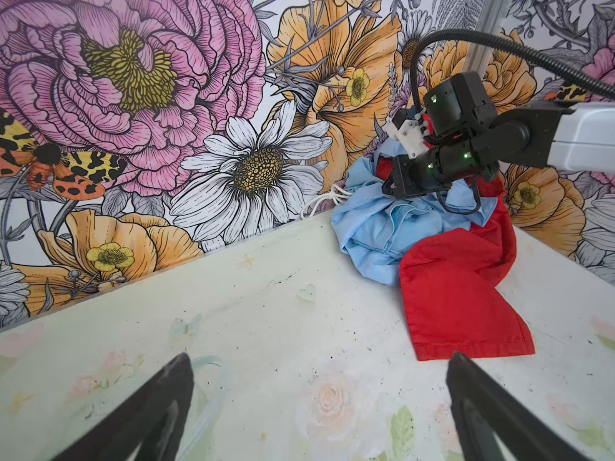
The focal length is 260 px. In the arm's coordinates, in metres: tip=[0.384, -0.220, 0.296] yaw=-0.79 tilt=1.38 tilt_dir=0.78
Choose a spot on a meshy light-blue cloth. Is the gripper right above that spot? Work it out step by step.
Meshy light-blue cloth: at (380, 224)
Where the gripper would land: below the image
Offset right in the image: about 0.119 m
Offset up in the image: about 0.335 m
Image right, in the arm's axes = (cos(yaw), sin(yaw)) = (cos(-0.79), sin(-0.79)) = (0.704, -0.710)
Image up, in the arm's axes = (-sin(yaw), cos(yaw)) = (0.710, 0.704)
Move = offset right * image right + offset up * image up = 0.119 * (0.704, -0.710) + 0.335 * (0.710, 0.704) = (0.322, 0.151) m
New position = tip + move = (0.384, -0.220) + (0.322, 0.151) = (0.706, -0.069) m
Length of the move = sqrt(0.322^2 + 0.151^2) = 0.356 m
Lined up (within 0.02 m)? 0.356 >= 0.02, so no
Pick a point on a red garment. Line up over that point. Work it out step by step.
Red garment: at (454, 267)
Where the gripper would land: below the image
Offset right in the image: about 0.238 m
Offset up in the image: about 0.261 m
Image right, in the arm's axes = (cos(yaw), sin(yaw)) = (cos(-0.79), sin(-0.79)) = (0.704, -0.710)
Image up, in the arm's axes = (-sin(yaw), cos(yaw)) = (0.710, 0.704)
Move = offset right * image right + offset up * image up = 0.238 * (0.704, -0.710) + 0.261 * (0.710, 0.704) = (0.353, 0.015) m
New position = tip + move = (0.384, -0.220) + (0.353, 0.015) = (0.737, -0.205) m
Length of the move = sqrt(0.353^2 + 0.015^2) = 0.353 m
Lined up to begin with (within 0.02 m)? 0.353 >= 0.02, so no
